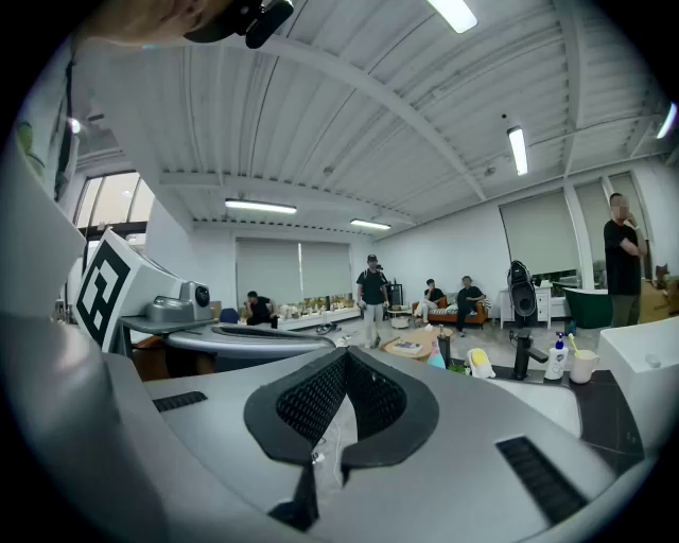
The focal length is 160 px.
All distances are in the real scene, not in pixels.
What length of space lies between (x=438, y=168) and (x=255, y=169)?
2.752 meters

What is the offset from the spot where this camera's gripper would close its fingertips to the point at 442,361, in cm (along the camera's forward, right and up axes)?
(37.0, 35.8, -27.5)

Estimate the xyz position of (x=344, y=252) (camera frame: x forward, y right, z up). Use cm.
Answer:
(511.5, -2.0, 54.1)

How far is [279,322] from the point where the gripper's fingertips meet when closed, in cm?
404.6

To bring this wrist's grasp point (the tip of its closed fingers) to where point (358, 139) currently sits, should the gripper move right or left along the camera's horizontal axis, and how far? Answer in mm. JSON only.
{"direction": "right", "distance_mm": 162}

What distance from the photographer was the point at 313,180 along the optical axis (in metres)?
2.345

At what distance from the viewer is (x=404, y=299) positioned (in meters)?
4.561

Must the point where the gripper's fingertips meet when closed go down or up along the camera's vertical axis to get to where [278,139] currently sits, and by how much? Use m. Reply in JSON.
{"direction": "up", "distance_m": 1.541}

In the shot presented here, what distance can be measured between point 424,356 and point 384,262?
4.153 m

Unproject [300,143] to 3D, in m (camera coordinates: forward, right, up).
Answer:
(1.575, -0.522, 1.493)

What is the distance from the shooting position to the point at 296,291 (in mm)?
4208

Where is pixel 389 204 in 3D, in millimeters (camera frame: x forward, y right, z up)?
(3305, 986, 1441)

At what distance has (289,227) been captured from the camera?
414.5cm

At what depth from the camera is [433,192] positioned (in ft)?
9.142

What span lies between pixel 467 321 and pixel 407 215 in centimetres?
283.4

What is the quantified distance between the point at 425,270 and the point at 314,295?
123.47 inches

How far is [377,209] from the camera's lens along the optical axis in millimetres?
3311

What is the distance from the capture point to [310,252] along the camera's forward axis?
14.827ft

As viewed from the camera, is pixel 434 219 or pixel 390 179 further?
pixel 434 219

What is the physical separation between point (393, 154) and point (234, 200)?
2377 millimetres

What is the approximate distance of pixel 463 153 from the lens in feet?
5.520

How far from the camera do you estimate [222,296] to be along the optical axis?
3185 millimetres

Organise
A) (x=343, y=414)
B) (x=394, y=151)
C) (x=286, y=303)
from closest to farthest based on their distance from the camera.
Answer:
(x=343, y=414) < (x=394, y=151) < (x=286, y=303)

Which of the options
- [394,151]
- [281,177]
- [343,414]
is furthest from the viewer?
[281,177]

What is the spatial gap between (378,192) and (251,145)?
219.4 cm

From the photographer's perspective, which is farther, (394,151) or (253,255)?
(253,255)

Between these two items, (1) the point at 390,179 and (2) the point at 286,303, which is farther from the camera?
(2) the point at 286,303
